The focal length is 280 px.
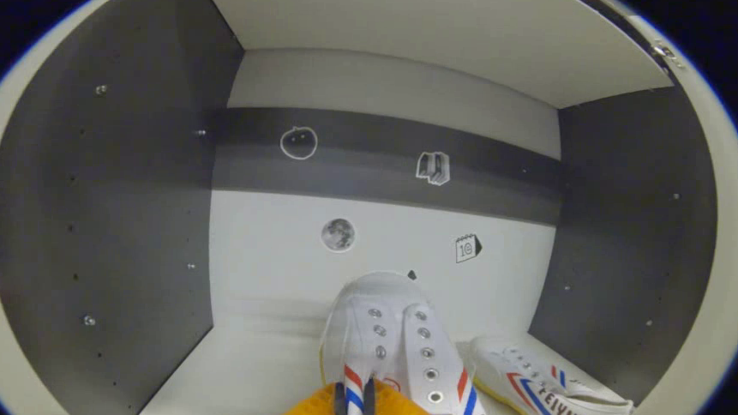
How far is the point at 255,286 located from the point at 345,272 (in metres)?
0.108

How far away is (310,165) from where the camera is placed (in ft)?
0.955

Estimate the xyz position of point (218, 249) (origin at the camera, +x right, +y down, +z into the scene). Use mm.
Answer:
(-171, 49, 275)

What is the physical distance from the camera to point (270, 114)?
0.911ft

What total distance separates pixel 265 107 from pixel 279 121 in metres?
0.026

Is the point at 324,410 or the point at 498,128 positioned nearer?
the point at 324,410

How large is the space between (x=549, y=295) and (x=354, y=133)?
1.302 feet

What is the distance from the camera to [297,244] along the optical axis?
0.294 metres

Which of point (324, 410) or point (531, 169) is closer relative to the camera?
point (324, 410)

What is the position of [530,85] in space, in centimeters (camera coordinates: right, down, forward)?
(24.5, -22.2, 32.8)

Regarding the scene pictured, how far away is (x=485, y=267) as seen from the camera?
34.3 centimetres

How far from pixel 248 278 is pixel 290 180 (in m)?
0.136

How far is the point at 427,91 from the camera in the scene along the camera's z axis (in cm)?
32.3

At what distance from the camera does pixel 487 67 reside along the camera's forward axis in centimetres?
31.4

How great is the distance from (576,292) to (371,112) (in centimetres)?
39.3

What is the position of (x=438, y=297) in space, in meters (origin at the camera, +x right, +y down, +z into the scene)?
(0.092, 0.130, 0.329)

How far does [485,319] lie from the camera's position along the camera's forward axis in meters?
0.351

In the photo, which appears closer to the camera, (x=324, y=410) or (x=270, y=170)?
(x=324, y=410)

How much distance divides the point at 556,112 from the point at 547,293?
1.148 feet

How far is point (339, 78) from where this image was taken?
0.296m

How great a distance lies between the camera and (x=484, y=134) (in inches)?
13.38
